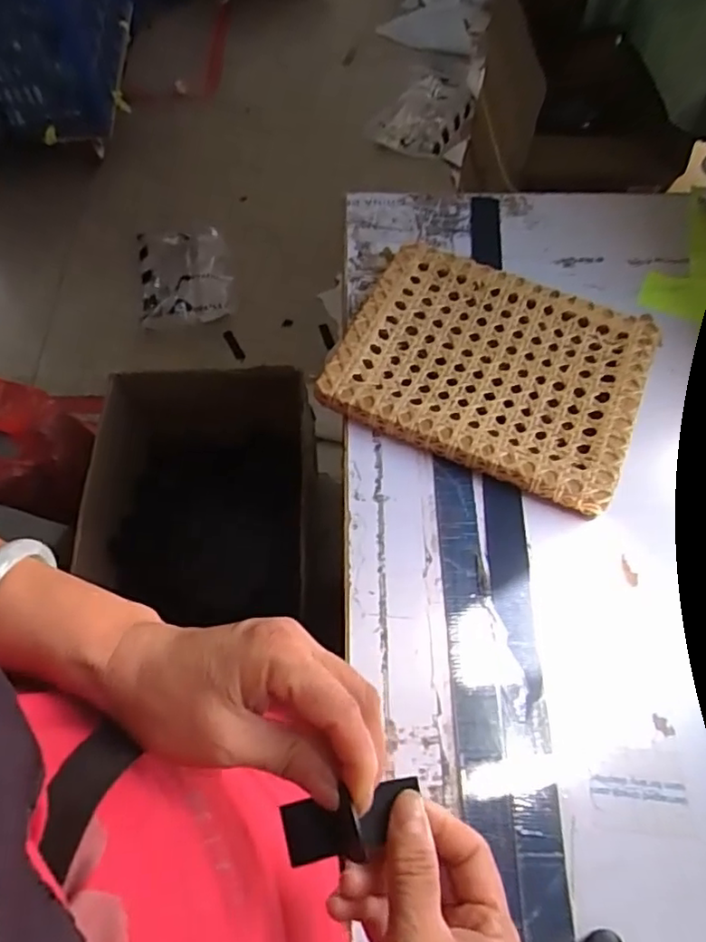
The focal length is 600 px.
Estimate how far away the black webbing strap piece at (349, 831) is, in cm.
26.6
